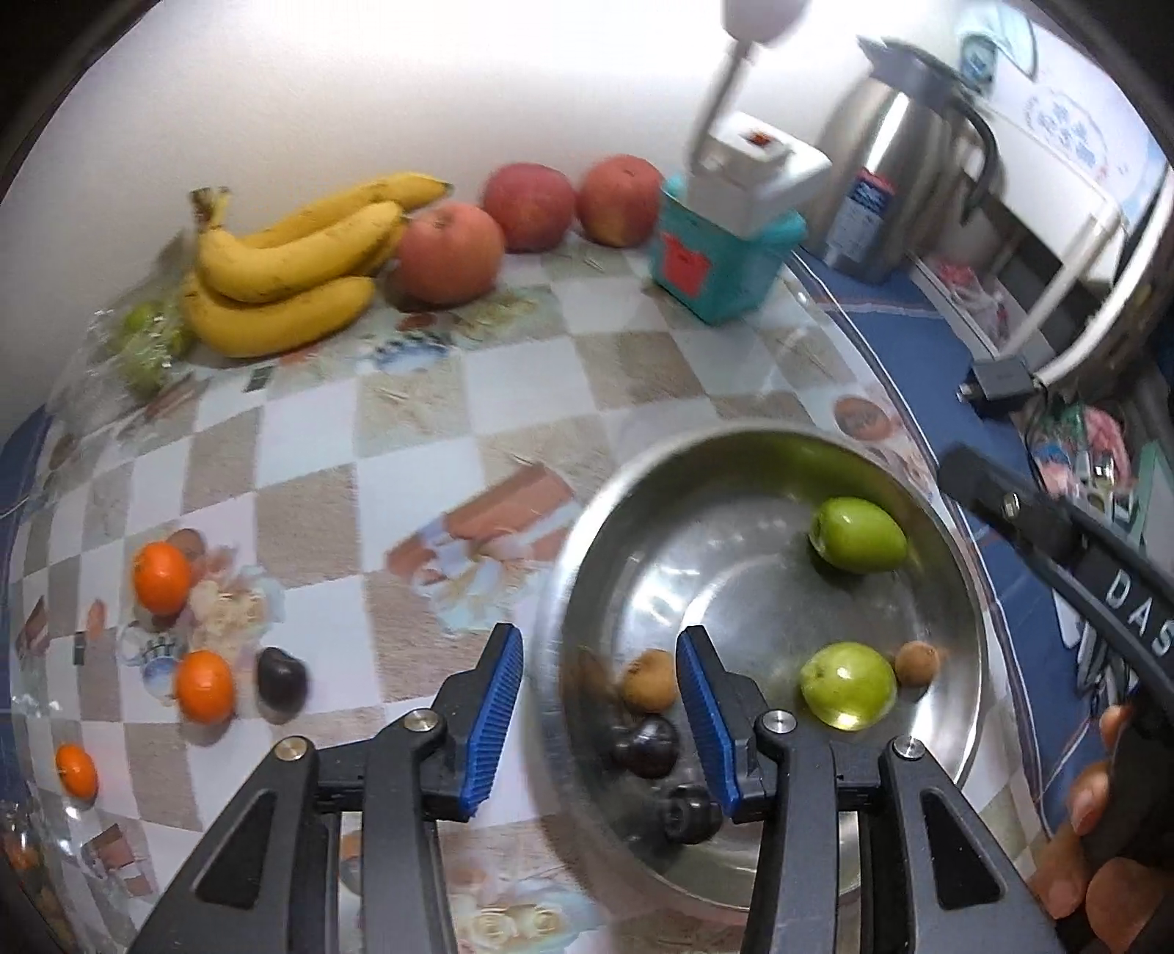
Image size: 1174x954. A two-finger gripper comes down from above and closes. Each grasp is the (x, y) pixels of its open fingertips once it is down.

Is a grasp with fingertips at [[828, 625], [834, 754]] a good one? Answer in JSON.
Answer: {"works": true}

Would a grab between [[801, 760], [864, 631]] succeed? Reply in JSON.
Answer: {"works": true}

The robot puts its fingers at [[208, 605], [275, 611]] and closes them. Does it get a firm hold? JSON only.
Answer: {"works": false, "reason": "misses"}

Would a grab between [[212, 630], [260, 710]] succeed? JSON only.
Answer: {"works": false, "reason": "slips"}

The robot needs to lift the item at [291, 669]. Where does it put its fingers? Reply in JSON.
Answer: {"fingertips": [[286, 734], [292, 628]]}

